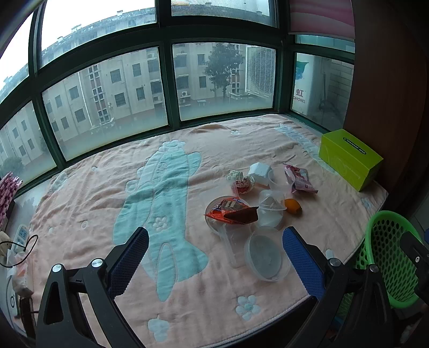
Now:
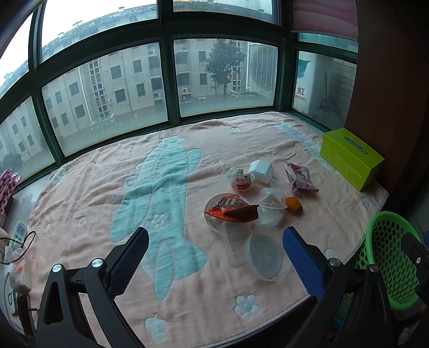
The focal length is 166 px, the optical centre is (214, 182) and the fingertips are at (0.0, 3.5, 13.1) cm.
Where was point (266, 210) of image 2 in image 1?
[265, 211]
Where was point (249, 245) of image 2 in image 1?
[249, 246]
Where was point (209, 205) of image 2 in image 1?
[210, 208]
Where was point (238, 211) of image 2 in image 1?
[238, 213]
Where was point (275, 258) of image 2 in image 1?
[275, 259]
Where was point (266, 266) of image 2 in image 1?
[266, 266]
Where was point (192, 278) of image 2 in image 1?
[193, 279]
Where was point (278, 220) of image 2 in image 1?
[278, 221]
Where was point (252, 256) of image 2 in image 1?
[252, 257]
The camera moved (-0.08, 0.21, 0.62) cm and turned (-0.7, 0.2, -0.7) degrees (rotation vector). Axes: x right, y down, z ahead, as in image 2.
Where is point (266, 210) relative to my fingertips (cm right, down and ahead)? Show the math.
In image 1: (265, 211)
Lens distortion: small
Corrected for the turn = (265, 211) rotated by (0.7, -0.2, 0.7) degrees = (264, 209)
Parallax in x = 264 - 266 = -2 px, too small to triangulate
Depth by eye ≈ 30.2 cm
Right of the camera ≈ 10.0 cm
Down from the camera ≈ 5.3 cm
From the fingertips = (right, down, depth) - fingertips = (10.0, 5.3, 30.2) - (0.0, 3.5, 13.1) = (10.0, 1.8, 17.1) cm
Would the fingertips close on that exact spot? no
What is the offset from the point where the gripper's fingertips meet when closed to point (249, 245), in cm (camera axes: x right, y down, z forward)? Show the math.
In image 1: (249, 246)
Lens distortion: small
Corrected for the turn = (249, 246) rotated by (0.7, -0.2, 0.7) degrees = (247, 244)
Parallax in x = 247 - 249 = -2 px, too small to triangulate
Depth by eye ≈ 23.4 cm
Right of the camera ≈ 5.4 cm
Down from the camera ≈ 9.7 cm
From the fingertips = (right, down, depth) - fingertips = (5.4, 9.7, 23.4) - (0.0, 3.5, 13.1) = (5.4, 6.2, 10.3) cm
Would the fingertips close on that exact spot? no
